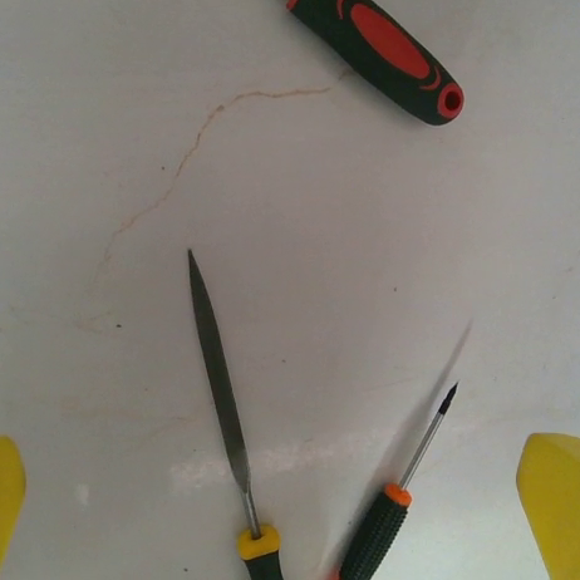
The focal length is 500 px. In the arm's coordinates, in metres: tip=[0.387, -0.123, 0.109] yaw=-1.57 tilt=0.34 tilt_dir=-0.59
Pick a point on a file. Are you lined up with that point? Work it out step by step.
File: pixel (217, 367)
Spot straight below the gripper: (221, 336)
Offset right in the image: about -0.001 m
Offset up in the image: about -0.012 m
Image right, in the arm's axes = (cos(yaw), sin(yaw)) = (cos(-1.57), sin(-1.57)) = (0.001, -1.000)
Image up, in the arm's axes = (-sin(yaw), cos(yaw)) = (1.000, 0.001)
Move = offset right * image right + offset up * image up = -0.001 * (0.001, -1.000) + (-0.012) * (1.000, 0.001) = (-0.012, 0.001) m
New position = tip + move = (0.387, -0.123) + (-0.012, 0.001) = (0.375, -0.122) m
Distance to move = sqrt((-0.012)^2 + 0.001^2) = 0.012 m
Lined up (within 0.02 m)? 0.012 < 0.02, so yes
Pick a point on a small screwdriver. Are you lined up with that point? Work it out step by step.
Small screwdriver: pixel (393, 524)
Spot straight below the gripper: (221, 336)
Offset right in the image: about 0.066 m
Offset up in the image: about -0.081 m
Image right, in the arm's axes = (cos(yaw), sin(yaw)) = (cos(-1.57), sin(-1.57)) = (0.001, -1.000)
Image up, in the arm's axes = (-sin(yaw), cos(yaw)) = (1.000, 0.001)
Move = offset right * image right + offset up * image up = 0.066 * (0.001, -1.000) + (-0.081) * (1.000, 0.001) = (-0.081, -0.066) m
New position = tip + move = (0.387, -0.123) + (-0.081, -0.066) = (0.306, -0.189) m
Distance to move = sqrt((-0.081)^2 + (-0.066)^2) = 0.104 m
Lined up (within 0.02 m)? 0.104 >= 0.02, so no
